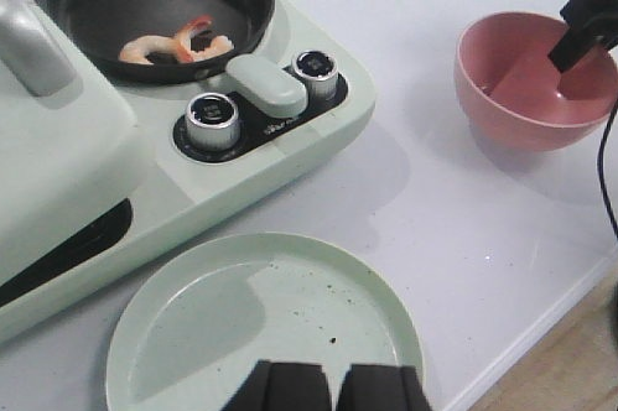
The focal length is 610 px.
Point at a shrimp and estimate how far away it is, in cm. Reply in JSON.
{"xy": [171, 46], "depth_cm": 43.7}
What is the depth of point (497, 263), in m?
0.448
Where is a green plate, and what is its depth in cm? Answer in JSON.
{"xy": [201, 359], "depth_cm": 37.2}
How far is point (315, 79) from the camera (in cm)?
41.2
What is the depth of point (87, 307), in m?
0.386
